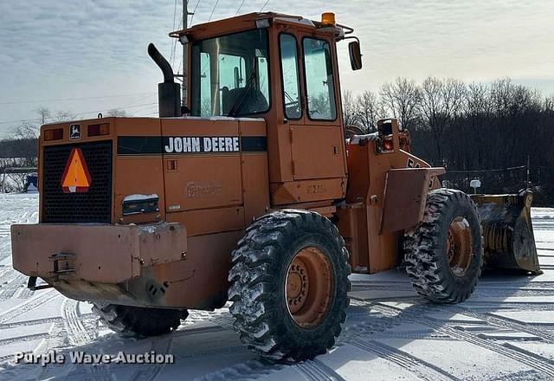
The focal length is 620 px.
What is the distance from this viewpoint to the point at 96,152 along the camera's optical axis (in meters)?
4.92

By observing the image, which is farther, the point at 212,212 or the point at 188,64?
the point at 188,64

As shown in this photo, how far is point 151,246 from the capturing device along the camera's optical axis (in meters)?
4.64

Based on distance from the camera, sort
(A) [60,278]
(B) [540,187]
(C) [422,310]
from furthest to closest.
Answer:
(B) [540,187], (C) [422,310], (A) [60,278]

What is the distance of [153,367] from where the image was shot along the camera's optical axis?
5.29 metres

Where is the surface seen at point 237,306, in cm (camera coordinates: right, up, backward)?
(-31, -91, -484)

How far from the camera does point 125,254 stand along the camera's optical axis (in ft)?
14.9

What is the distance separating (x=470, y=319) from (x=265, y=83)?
10.6ft

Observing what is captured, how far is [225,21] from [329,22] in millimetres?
1083

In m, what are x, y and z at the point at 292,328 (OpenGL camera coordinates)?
(0.12, -1.12, -5.04)

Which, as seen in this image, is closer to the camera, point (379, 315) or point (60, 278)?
point (60, 278)

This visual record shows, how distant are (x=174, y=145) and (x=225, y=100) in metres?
1.28

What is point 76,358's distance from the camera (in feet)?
18.3

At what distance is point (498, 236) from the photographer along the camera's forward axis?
28.0 feet

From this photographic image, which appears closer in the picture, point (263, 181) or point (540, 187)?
point (263, 181)

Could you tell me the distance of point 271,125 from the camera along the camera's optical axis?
5887 mm

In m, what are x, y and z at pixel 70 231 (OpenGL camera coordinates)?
(-1.61, -0.32, -4.84)

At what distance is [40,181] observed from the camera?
5.32 m

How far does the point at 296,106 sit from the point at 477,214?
308 cm

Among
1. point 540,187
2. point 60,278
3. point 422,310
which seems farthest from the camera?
point 540,187

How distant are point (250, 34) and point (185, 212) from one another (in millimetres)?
1974

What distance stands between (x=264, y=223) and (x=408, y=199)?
2.56 metres

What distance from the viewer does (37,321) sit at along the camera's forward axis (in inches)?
273
